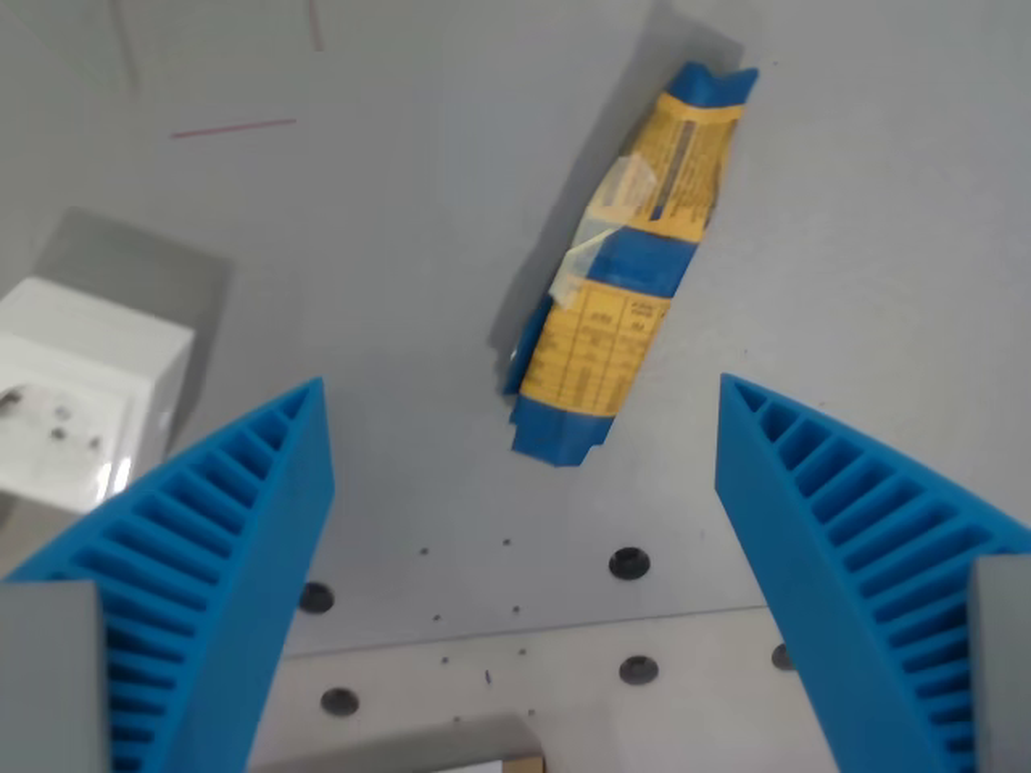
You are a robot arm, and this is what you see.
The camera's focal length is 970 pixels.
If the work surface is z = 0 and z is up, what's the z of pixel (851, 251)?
It's 0 centimeters up.
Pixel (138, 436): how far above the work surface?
It's 4 centimeters up.
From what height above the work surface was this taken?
The camera is at 35 centimeters.
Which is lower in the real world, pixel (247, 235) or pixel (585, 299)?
Pixel (247, 235) is lower.
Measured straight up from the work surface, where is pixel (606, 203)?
It's 2 centimeters up.
